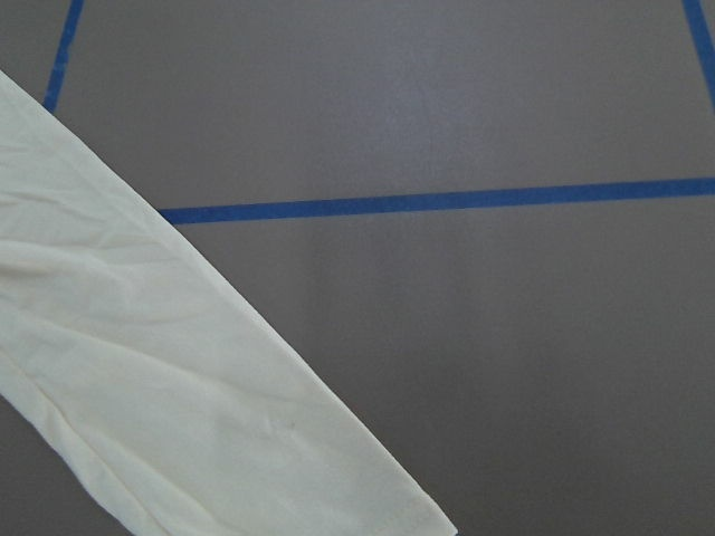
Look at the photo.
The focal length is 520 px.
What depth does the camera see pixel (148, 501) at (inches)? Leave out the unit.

9.5

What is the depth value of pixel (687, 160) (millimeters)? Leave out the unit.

272

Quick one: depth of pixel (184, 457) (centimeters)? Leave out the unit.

24.6

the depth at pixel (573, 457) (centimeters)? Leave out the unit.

22.9

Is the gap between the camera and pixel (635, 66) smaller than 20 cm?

No

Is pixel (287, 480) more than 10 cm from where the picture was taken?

Yes

